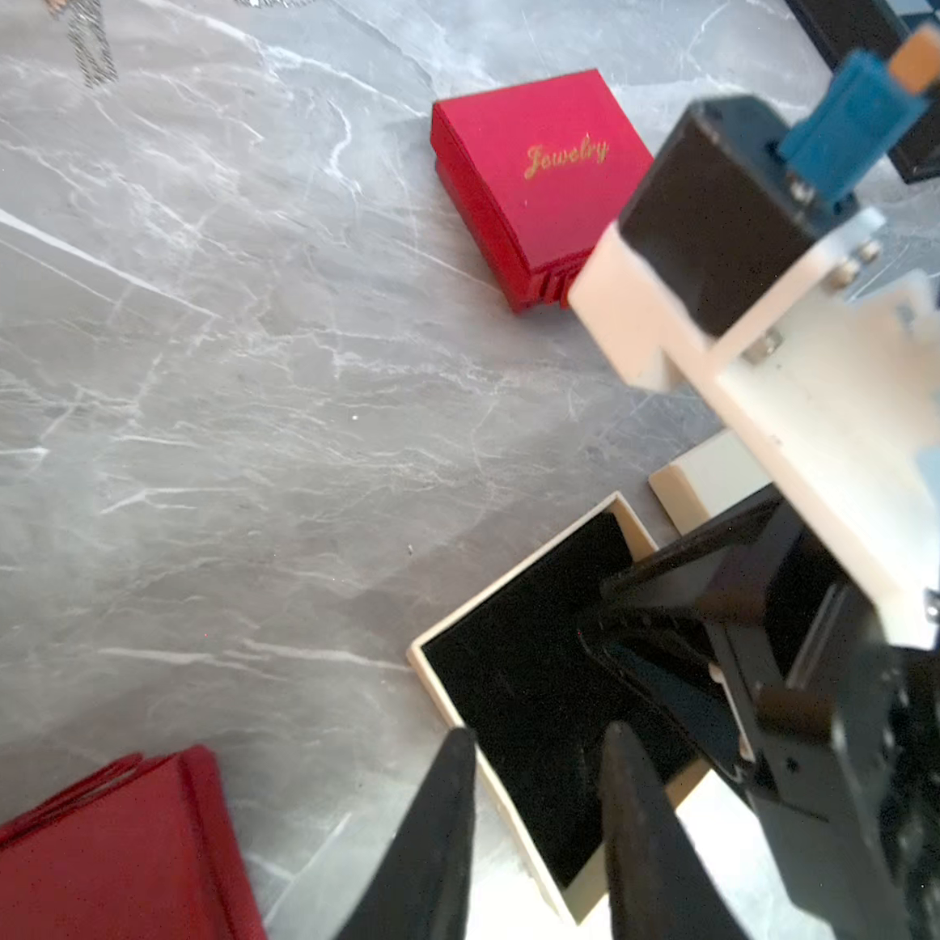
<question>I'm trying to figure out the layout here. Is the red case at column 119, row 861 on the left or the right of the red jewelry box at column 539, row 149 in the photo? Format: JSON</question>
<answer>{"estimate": "left"}</answer>
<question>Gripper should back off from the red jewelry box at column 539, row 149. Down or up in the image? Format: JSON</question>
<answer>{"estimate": "down"}</answer>
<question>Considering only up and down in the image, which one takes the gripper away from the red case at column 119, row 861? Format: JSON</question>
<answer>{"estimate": "up"}</answer>
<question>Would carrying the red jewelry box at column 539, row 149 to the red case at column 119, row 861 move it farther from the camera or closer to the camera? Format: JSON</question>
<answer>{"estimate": "closer"}</answer>
